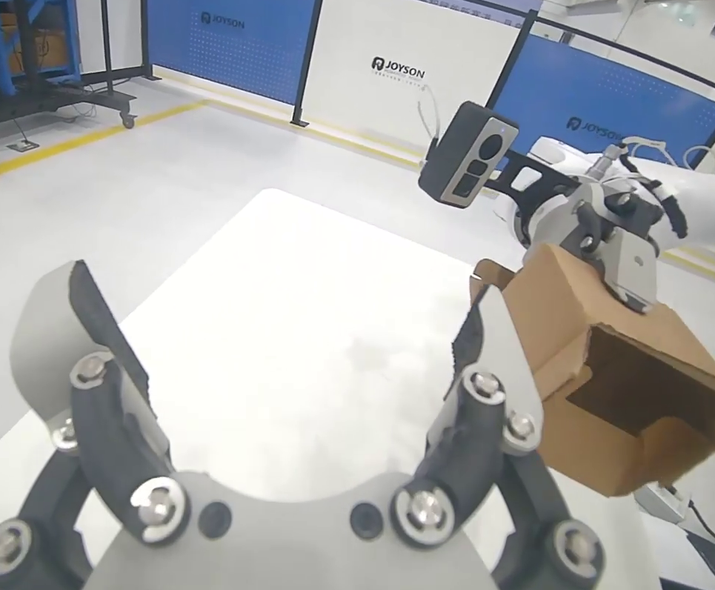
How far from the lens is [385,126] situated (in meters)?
2.883

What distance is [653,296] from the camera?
0.615ft

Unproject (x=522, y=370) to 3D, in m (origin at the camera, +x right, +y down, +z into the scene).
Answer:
(0.041, 0.019, 0.098)

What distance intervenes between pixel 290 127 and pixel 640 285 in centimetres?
309.8

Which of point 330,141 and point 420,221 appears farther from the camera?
point 330,141

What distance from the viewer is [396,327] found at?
1.641ft

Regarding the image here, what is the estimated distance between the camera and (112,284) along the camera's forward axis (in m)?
1.103

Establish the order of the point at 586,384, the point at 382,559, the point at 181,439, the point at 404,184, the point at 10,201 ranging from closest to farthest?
the point at 382,559 < the point at 586,384 < the point at 181,439 < the point at 10,201 < the point at 404,184

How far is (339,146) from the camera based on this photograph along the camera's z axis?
280.5 cm

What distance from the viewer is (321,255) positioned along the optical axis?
566 mm

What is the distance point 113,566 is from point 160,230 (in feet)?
5.216

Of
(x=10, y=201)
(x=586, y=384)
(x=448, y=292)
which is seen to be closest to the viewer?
(x=586, y=384)

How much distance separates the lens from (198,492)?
2.40 inches

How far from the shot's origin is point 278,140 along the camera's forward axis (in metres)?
2.547

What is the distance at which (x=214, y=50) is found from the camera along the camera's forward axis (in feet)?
8.854

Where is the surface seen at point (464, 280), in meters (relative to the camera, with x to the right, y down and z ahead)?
(0.184, -0.026, 0.654)

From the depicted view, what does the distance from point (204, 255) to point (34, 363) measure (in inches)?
17.03

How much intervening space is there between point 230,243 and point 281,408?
0.897 ft

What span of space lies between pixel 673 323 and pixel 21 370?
10.22 inches

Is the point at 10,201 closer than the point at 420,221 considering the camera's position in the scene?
Yes

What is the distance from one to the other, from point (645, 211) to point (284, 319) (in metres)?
0.345

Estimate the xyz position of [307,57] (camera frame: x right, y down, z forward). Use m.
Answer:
(-0.379, -1.880, 2.634)

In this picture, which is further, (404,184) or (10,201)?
(404,184)
